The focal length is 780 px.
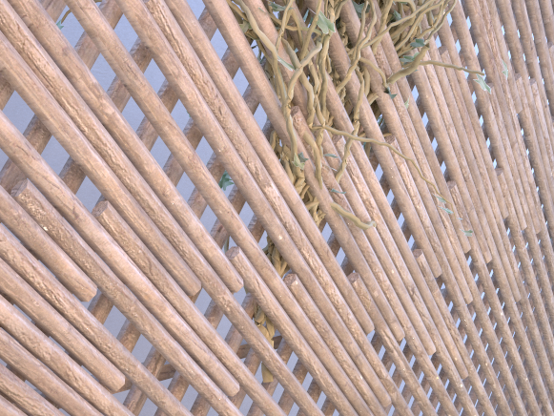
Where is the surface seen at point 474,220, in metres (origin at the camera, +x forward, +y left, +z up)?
(2.38, -0.55, -0.04)

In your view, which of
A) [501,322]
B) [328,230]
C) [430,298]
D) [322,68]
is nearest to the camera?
[322,68]

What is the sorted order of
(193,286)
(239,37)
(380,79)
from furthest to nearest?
(380,79) > (239,37) > (193,286)

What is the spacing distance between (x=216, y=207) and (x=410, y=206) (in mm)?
705

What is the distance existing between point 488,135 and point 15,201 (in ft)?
5.32

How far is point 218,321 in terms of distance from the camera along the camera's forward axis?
1.59 m

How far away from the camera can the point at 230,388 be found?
1.51m

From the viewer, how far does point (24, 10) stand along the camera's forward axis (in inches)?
48.5

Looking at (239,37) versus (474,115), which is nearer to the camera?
(239,37)

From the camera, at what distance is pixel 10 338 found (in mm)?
1141

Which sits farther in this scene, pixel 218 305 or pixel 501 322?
pixel 501 322

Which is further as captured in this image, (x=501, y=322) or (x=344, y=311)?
(x=501, y=322)

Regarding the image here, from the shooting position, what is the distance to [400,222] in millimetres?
4406

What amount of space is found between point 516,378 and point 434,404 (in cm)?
63

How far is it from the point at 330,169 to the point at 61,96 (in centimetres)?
69

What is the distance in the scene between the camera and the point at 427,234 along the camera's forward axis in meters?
2.17

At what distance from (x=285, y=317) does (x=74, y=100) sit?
1.98ft

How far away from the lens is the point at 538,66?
2686 millimetres

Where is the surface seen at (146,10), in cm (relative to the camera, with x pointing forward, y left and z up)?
(141, 20, 28)

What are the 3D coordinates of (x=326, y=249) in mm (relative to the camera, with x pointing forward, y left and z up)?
(1782, -106, -85)

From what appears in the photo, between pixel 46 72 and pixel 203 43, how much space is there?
338 millimetres

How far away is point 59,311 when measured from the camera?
48.5 inches

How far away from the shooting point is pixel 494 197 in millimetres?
2473
